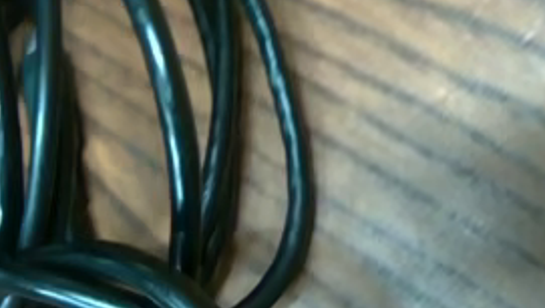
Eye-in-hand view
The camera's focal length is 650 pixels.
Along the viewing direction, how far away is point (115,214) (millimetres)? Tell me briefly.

The camera sees point (115,214) at a depth of 143 mm.

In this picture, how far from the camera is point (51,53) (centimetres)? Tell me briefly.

In camera coordinates, point (51,53) has a depth of 12.5 cm.

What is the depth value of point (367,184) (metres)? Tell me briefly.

Point (367,184) sits 0.121 m from the camera.

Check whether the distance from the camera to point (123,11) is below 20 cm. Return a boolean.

true

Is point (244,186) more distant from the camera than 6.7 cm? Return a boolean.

true

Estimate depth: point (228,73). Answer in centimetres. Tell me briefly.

Point (228,73) appears at a camera distance of 13.1 cm.

